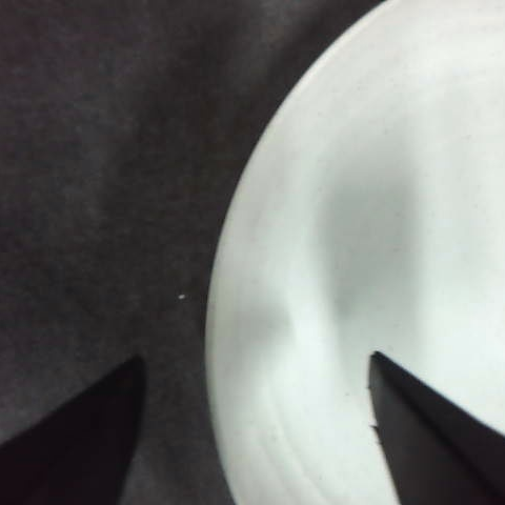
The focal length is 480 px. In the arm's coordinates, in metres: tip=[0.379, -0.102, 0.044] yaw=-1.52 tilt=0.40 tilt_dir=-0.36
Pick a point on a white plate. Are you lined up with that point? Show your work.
White plate: pixel (405, 223)
Going straight down, the gripper lands at: (260, 366)
Offset right in the picture ~ 0.046 m
Offset up in the picture ~ 0.039 m
Picture right, in the arm's axes = (cos(yaw), sin(yaw)) = (cos(-1.52), sin(-1.52)) = (0.051, -0.999)
Picture up, in the arm's axes = (-sin(yaw), cos(yaw)) = (0.999, 0.051)
Move = offset right * picture right + offset up * picture up = 0.046 * (0.051, -0.999) + 0.039 * (0.999, 0.051) = (0.041, -0.044) m
Target = tip + move = (0.379, -0.102) + (0.041, -0.044) = (0.420, -0.146) m
Length of the move = sqrt(0.041**2 + (-0.044)**2) = 0.060 m
Lined up (within 0.02 m)? 0.060 >= 0.02, so no
